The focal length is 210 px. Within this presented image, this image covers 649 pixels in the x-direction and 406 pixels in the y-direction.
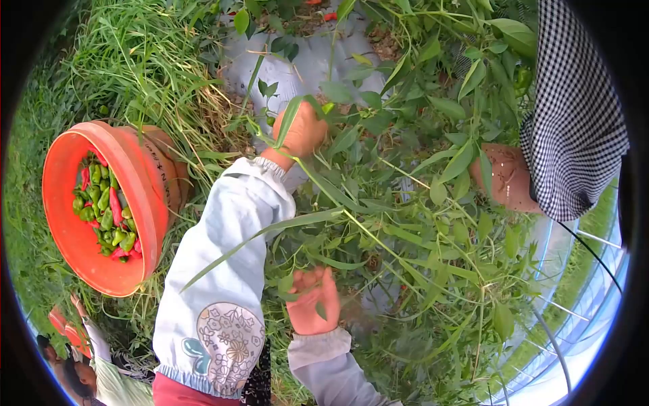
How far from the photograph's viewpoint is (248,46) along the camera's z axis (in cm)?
39.1

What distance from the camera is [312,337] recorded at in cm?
26.0

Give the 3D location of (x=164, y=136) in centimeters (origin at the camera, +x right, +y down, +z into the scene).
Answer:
(-34.0, -14.3, 34.8)

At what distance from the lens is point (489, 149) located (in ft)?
0.662

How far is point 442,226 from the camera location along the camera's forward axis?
0.215m

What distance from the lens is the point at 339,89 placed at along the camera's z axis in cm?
19.6

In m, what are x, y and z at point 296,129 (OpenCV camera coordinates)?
(-0.033, -0.103, 0.284)

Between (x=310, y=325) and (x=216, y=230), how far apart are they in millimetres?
197

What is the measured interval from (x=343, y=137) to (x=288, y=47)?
338 millimetres

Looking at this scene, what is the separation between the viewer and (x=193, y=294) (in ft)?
0.487

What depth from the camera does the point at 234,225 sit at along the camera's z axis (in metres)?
0.208

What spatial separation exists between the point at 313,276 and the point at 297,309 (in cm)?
6.7

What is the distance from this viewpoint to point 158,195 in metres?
0.260

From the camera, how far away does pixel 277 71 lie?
0.430 metres

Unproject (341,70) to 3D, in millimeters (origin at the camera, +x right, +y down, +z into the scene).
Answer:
(60, -342, 464)
